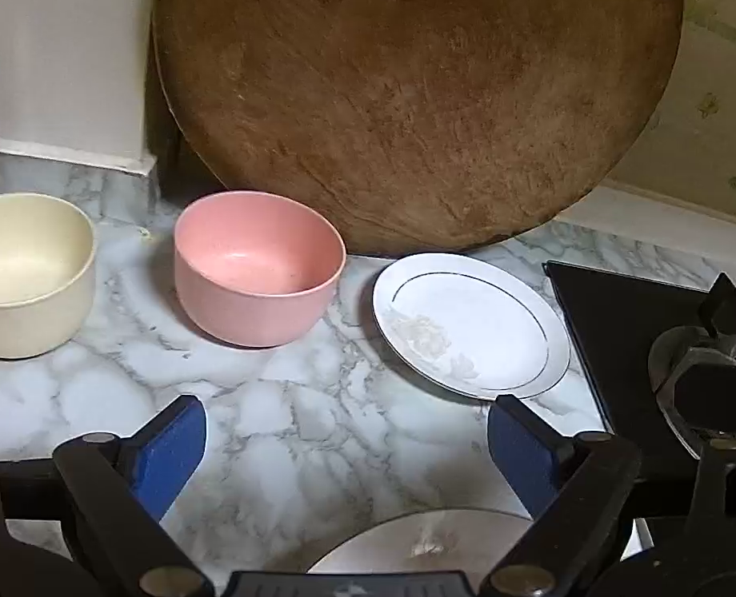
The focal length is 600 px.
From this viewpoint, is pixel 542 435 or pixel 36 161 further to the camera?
pixel 36 161

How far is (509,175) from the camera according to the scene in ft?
1.502

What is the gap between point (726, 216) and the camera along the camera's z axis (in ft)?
2.108

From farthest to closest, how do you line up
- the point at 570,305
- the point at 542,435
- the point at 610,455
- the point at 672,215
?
the point at 672,215 → the point at 570,305 → the point at 542,435 → the point at 610,455

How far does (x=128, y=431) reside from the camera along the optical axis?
0.313 meters

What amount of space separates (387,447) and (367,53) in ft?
0.829

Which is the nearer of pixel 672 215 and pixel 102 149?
pixel 102 149

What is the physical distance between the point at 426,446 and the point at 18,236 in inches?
11.97

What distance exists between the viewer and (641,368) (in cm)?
46.2

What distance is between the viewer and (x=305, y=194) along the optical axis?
445 millimetres

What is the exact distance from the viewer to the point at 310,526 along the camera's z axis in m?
0.300

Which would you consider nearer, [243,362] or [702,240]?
[243,362]

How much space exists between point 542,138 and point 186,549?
373mm

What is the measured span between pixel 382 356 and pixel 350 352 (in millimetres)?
24

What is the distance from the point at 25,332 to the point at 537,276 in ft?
1.399

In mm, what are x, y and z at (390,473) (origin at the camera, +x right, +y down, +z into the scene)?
(14, 102, 340)

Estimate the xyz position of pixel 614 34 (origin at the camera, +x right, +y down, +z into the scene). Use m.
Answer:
(0.181, -0.189, 0.379)

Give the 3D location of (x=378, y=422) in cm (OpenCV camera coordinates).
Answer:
(0.7, 7.7, 36.7)

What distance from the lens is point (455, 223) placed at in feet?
1.591

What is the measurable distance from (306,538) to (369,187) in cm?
26.2

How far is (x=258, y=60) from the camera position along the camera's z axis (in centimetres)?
36.4

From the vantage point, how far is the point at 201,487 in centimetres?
30.1

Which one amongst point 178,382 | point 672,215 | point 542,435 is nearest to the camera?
point 542,435
